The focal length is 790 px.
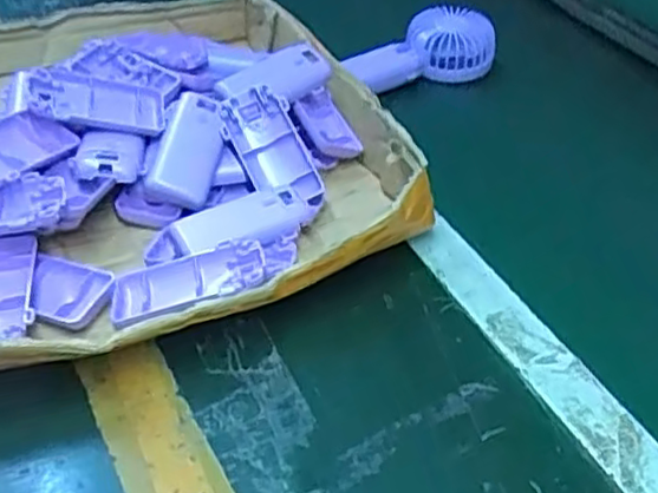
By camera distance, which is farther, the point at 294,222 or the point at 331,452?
the point at 294,222

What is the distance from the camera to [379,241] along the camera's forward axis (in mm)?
522

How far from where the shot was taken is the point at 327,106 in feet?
2.154

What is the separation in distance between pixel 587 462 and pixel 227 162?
0.327 meters

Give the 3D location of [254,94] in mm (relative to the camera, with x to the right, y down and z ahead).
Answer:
(-56, -115, 599)

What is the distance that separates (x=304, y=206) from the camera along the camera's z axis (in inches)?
22.23

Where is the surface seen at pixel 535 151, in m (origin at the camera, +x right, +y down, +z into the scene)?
(0.259, -0.119, 0.986)

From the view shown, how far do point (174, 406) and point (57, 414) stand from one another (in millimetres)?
64

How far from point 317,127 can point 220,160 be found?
0.296 ft

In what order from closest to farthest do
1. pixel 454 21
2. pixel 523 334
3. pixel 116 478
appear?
pixel 116 478 → pixel 523 334 → pixel 454 21

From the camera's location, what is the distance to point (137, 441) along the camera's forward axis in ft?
1.427

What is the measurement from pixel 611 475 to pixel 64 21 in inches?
23.55

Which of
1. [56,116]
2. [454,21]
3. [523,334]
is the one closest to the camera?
[523,334]

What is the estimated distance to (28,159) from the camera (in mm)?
527

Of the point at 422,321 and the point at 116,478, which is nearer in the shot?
the point at 116,478

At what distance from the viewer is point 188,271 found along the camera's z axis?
1.650 ft

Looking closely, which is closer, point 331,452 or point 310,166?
point 331,452

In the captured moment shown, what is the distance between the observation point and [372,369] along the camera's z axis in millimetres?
482

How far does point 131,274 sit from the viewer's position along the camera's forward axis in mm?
504

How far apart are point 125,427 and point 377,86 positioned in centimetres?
45.6

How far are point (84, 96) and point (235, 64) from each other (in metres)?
0.136

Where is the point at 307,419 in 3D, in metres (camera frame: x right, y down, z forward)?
(-0.012, 0.099, 0.453)

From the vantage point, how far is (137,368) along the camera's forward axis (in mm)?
469
